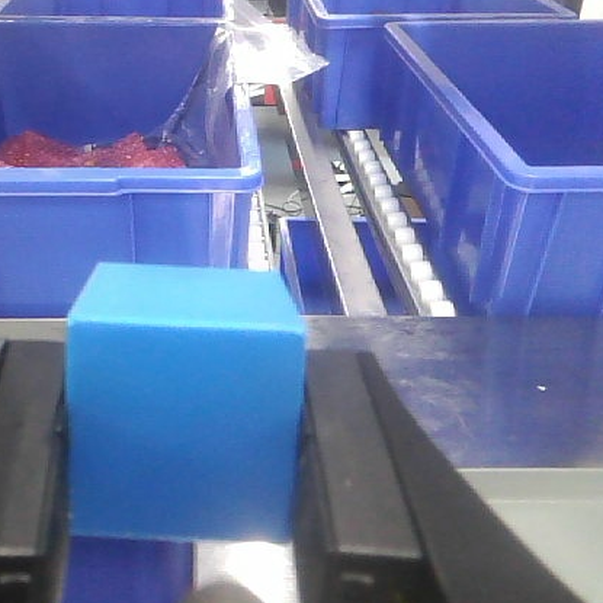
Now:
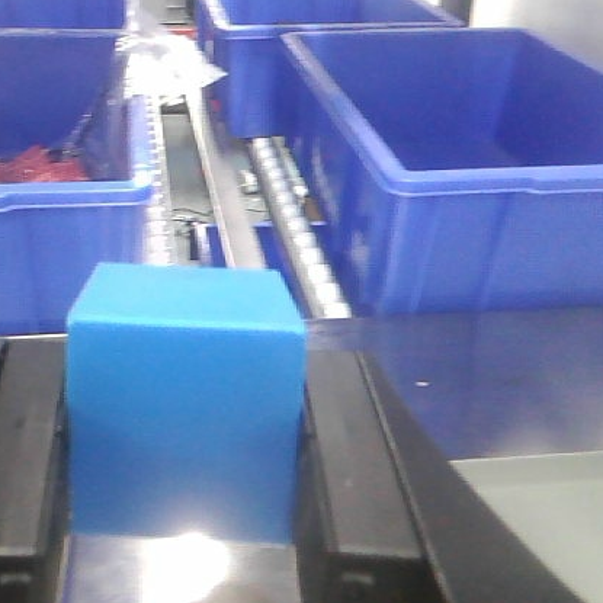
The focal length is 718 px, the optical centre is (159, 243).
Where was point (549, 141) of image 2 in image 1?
out of view
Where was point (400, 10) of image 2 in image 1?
[506, 1]
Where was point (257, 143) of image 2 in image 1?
[351, 135]
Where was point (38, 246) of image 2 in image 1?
[145, 230]
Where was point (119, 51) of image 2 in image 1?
[221, 39]
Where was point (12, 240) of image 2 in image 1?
[120, 224]
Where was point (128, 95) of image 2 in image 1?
[231, 83]
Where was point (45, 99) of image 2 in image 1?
[141, 87]
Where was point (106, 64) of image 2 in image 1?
[204, 52]
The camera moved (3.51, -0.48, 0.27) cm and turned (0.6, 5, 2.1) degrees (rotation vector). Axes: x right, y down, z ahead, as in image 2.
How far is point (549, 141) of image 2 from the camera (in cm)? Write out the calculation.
Match in image 1: out of view, so can't triangulate
Depth ≈ 88.8 cm
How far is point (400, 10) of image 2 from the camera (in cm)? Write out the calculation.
Match in image 1: (506, 1)
Lens distortion: small
Corrected for the turn = (506, 1) rotated by (-0.6, -5, -2.1) degrees = (422, 7)
Parallax in x = 422 − 400 = 22 px
Pixels from centre = 422 − 159 = 263 px
Depth = (focal length × move right − pixels from centre × move ahead) ÷ parallax = (718 × 3.51 − 263 × 0.27) ÷ 22 = (2520.18 − 71.01) ÷ 22 = 2449.17 ÷ 22 = 111.3 cm
